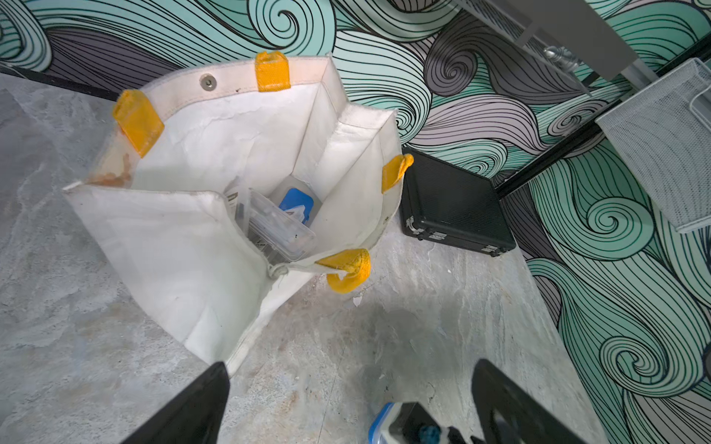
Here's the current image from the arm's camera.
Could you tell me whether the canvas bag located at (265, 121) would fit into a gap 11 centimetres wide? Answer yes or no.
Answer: No.
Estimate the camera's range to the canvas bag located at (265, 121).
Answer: 31.3 centimetres.
